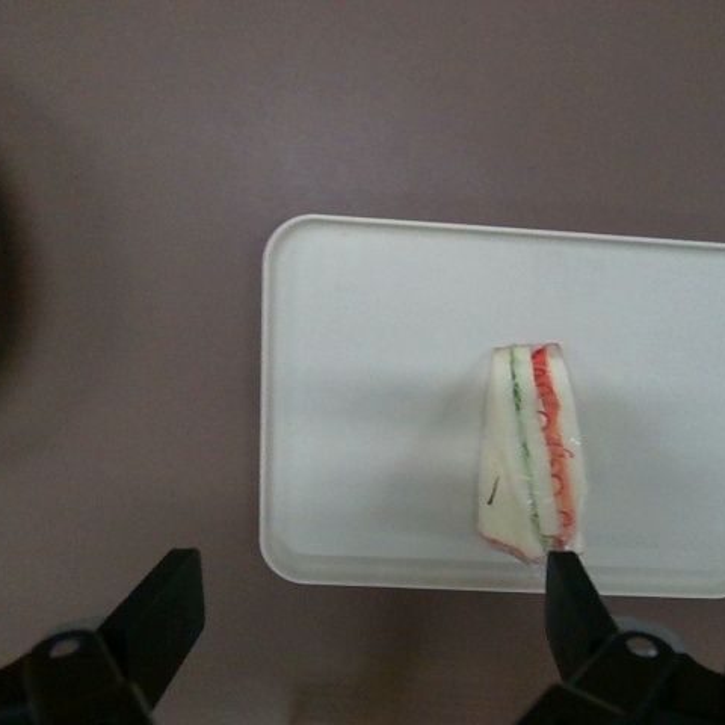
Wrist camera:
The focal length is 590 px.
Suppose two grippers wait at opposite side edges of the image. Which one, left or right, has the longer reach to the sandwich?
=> left
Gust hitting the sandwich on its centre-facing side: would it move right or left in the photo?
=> right
